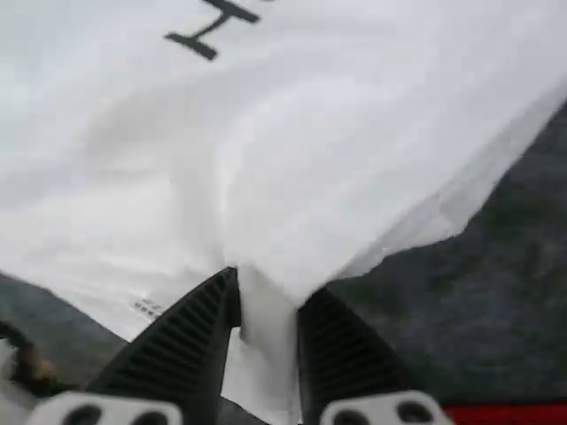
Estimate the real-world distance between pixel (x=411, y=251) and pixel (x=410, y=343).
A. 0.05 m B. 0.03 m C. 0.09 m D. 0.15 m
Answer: A
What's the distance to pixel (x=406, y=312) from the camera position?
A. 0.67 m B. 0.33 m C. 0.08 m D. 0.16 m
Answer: D
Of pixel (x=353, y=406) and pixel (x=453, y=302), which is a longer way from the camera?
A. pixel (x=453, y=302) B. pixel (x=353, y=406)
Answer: A
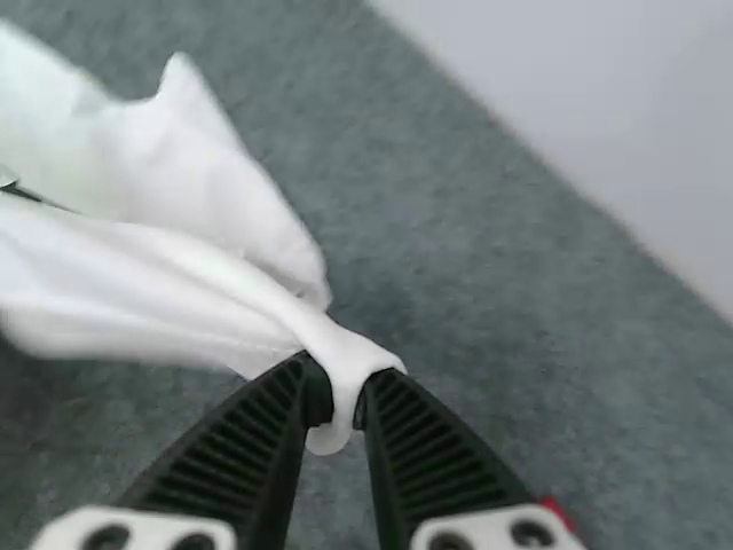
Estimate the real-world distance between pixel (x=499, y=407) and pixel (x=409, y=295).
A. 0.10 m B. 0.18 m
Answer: A
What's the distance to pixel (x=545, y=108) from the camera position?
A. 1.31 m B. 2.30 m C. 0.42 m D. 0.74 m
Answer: C
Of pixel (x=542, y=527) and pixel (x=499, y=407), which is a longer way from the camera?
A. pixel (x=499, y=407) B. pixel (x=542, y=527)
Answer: A
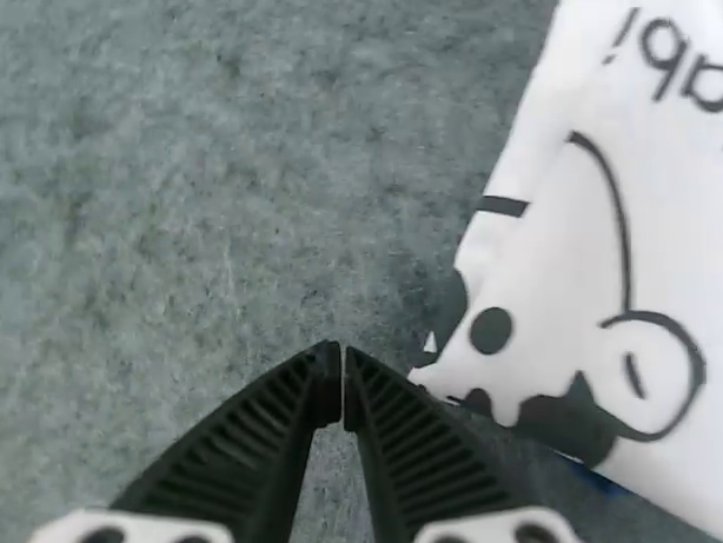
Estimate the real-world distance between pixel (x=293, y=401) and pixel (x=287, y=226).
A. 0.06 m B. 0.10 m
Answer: B
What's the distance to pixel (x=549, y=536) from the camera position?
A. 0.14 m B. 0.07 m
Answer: B
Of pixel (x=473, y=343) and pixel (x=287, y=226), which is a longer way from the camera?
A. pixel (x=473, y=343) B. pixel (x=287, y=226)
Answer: B
